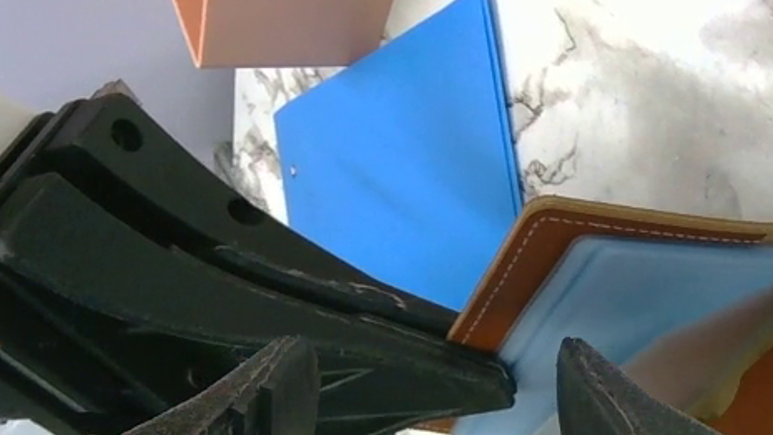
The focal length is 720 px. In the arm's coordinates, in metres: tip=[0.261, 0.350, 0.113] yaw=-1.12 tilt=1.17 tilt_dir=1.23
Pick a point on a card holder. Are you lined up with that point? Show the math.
Card holder: at (727, 321)
Where the gripper would land if lowered straight down: (606, 321)
Error right in the picture ≈ 0.012 m
Error up in the picture ≈ -0.001 m
Picture right, in the arm's axes = (cos(yaw), sin(yaw)) = (cos(-1.12), sin(-1.12)) = (0.436, -0.900)
Picture up, in the arm's axes = (-sin(yaw), cos(yaw)) = (0.900, 0.436)
Move = error right × picture right + error up × picture up = 0.012 × (0.436, -0.900) + (-0.001) × (0.900, 0.436) = (0.004, -0.011) m
Goal = tip + move = (0.261, 0.350) + (0.004, -0.011) = (0.265, 0.339) m
Distance to move = √(0.004² + (-0.011)²) = 0.012 m
Lined up (within 0.02 m)? 0.012 < 0.02, so yes
